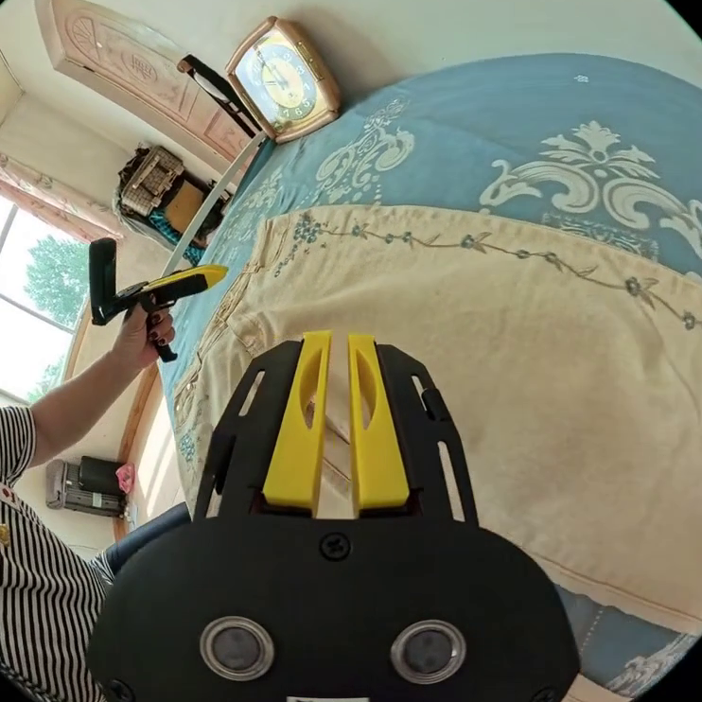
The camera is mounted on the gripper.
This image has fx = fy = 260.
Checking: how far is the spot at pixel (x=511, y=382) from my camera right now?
about 16 cm

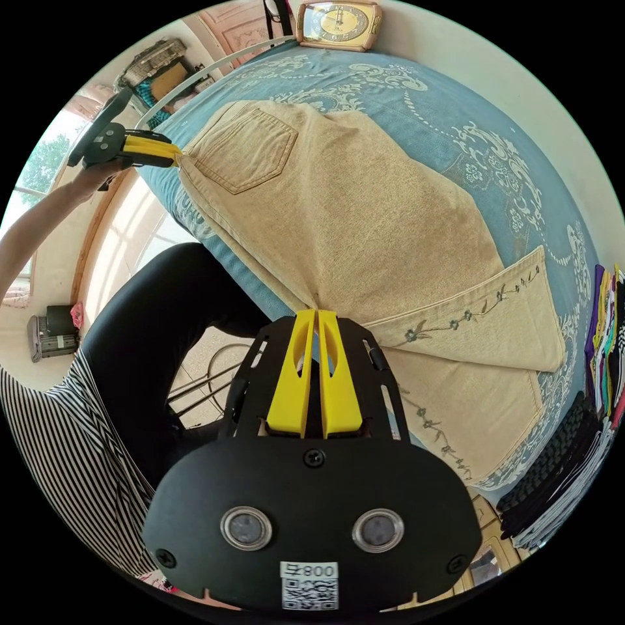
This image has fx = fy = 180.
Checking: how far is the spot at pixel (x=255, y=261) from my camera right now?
about 18 cm

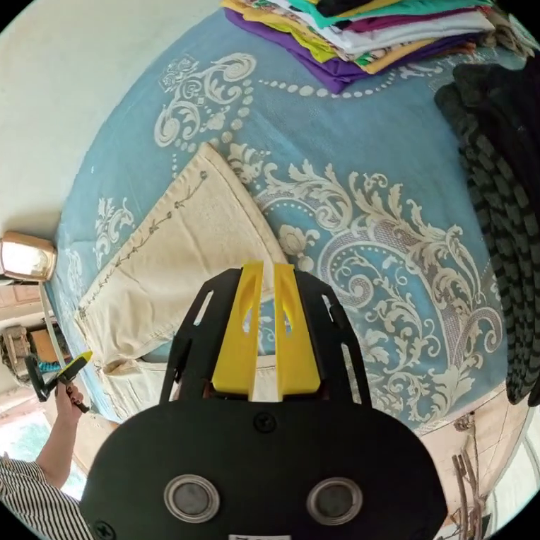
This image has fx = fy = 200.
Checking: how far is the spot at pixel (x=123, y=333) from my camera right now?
about 39 cm

